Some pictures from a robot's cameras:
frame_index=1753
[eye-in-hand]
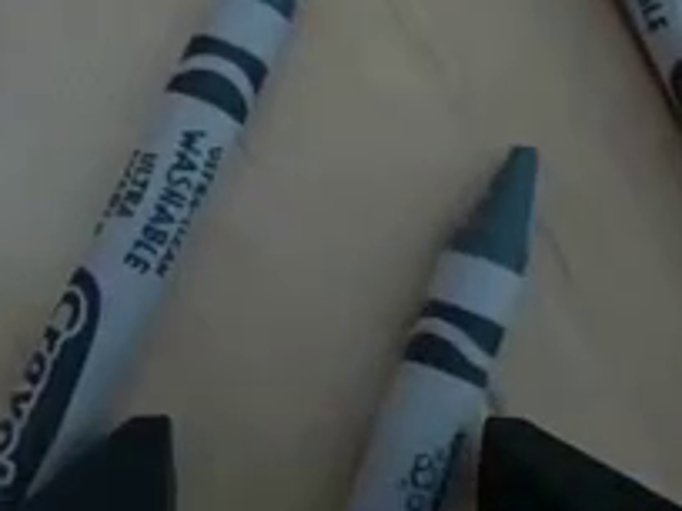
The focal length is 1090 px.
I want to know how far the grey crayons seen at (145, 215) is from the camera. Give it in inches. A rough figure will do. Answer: The depth is 4 inches.
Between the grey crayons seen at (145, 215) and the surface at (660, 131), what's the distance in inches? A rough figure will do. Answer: Looks like 2 inches.
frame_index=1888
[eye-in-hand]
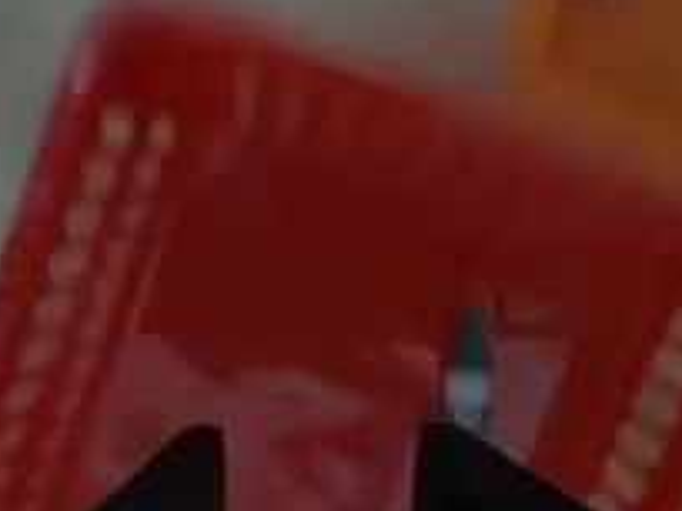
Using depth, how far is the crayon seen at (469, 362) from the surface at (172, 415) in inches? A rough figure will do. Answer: It's about 2 inches.
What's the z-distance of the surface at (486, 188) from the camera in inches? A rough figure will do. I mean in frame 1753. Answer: Depth: 5 inches.
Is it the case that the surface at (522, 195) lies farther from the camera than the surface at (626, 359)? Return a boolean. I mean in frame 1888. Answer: false
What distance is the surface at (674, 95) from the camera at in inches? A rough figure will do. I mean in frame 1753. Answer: 5 inches.
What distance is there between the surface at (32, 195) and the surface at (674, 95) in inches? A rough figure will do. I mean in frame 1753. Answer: That's roughly 3 inches.
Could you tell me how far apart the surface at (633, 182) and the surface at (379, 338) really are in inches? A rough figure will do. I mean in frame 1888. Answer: Straight line: 3 inches.
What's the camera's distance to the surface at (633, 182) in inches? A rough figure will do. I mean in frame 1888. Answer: Roughly 5 inches from the viewpoint.
